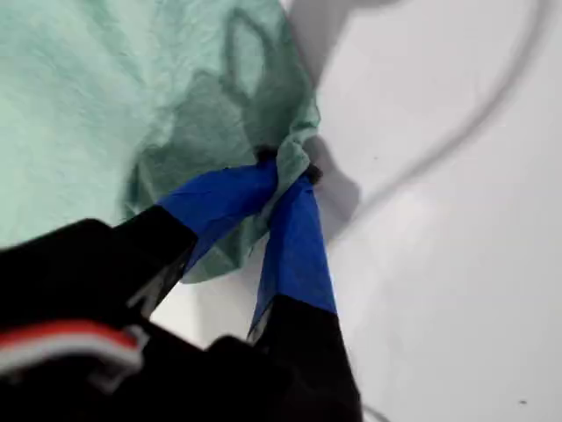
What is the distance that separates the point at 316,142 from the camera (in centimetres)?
17.2

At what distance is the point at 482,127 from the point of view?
149mm

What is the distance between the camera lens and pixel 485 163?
152 mm

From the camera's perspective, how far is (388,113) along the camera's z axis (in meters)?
0.158

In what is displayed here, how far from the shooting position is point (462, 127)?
151mm

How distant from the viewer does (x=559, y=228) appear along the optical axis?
0.153m

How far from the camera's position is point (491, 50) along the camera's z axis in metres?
0.139

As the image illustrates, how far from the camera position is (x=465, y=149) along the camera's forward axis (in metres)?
0.153
